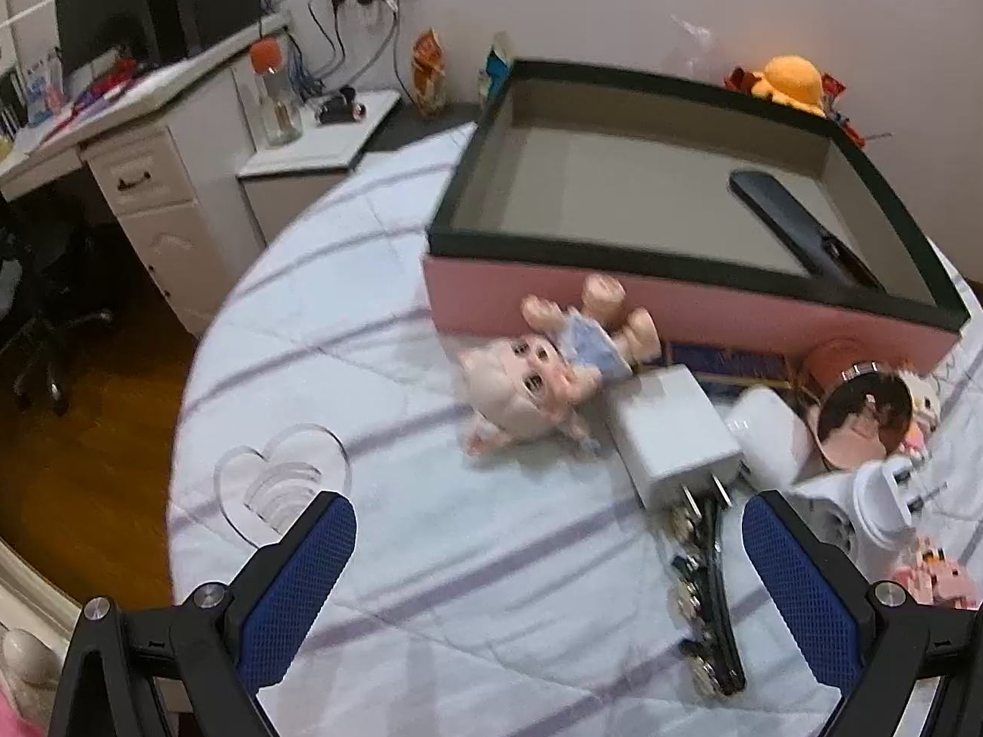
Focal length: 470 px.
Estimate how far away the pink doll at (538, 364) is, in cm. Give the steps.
Actual size ≈ 7.5 cm
Edge pixels: (463, 370), (655, 356)
Size in the image = sqrt((655 - 463)^2 + (370 - 356)^2) = 193 px
Distance from the camera = focal length * actual size / size in the image = 470 * 7.5 / 193 = 18.3 cm
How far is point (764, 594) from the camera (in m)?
0.152
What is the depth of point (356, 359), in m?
0.207
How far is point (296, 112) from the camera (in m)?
0.881
